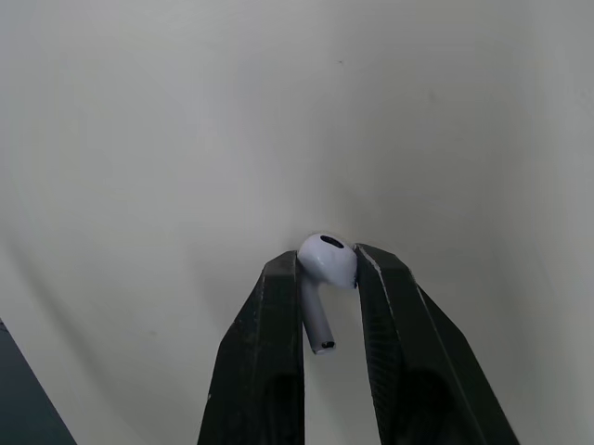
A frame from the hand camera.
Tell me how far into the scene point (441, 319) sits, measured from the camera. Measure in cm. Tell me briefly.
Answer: Looks like 6.8 centimeters.
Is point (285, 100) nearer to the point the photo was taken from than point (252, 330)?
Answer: No.
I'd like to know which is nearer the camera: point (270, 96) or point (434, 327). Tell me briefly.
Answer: Point (434, 327), it seems.
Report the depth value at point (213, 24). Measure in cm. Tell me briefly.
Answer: Around 8.9 centimeters.
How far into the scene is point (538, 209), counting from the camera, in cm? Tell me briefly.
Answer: Maybe 8.9 centimeters.
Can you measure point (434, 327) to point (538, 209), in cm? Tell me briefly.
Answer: Somewhere around 4.7 centimeters.
